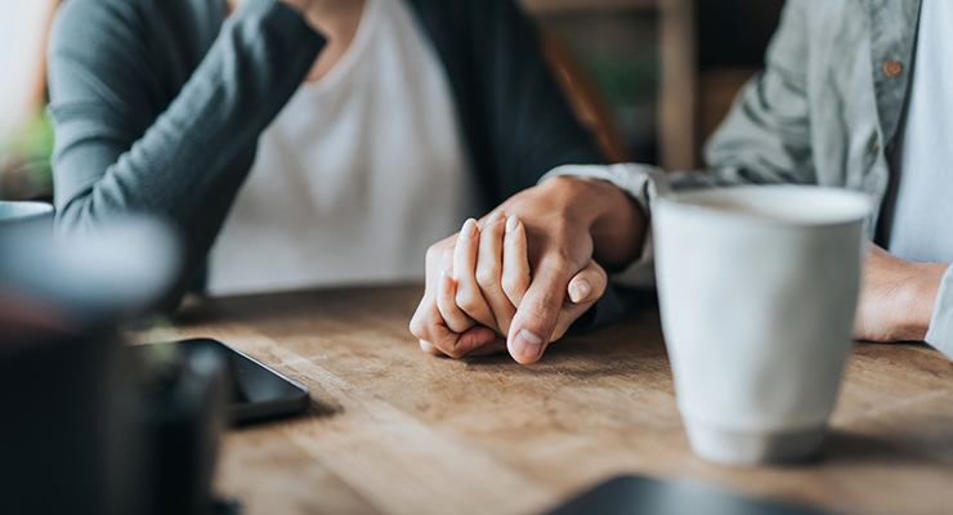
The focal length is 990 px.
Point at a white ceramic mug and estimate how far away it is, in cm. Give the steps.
Position in the image: (757, 314)
Edges: (750, 464), (765, 188)
Size in pixels = sqrt((765 - 750)^2 + (464 - 188)^2) = 276 px
Actual size ≈ 10.7 cm
Distance from the camera = focal length * actual size / size in pixels = 990 * 10.7 / 276 = 38.4 cm
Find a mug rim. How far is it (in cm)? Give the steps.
Position in the image: (769, 189)
Edges: (656, 200), (869, 207)
Size in pixels = sqrt((869 - 656)^2 + (207 - 200)^2) = 213 px
Actual size ≈ 8.6 cm
Distance from the camera = focal length * actual size / size in pixels = 990 * 8.6 / 213 = 40.0 cm
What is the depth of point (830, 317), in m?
0.380
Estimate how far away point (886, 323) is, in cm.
56.0
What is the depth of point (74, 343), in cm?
31.3
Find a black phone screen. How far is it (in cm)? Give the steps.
Position in the image: (244, 375)
Edges: (132, 346), (305, 407)
Size in pixels = sqrt((305 - 132)^2 + (407 - 346)^2) = 183 px
Actual size ≈ 9.0 cm
Distance from the camera = focal length * actual size / size in pixels = 990 * 9.0 / 183 = 48.7 cm
